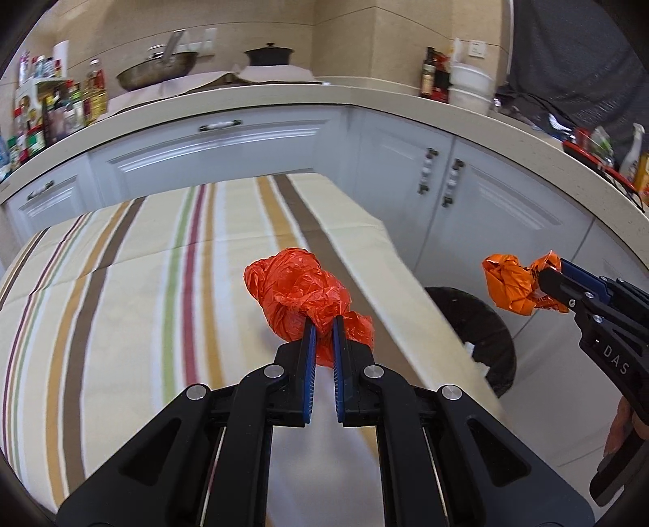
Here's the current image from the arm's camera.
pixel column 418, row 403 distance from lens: 7 centimeters
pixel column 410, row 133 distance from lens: 55 centimeters
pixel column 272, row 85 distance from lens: 54 centimeters
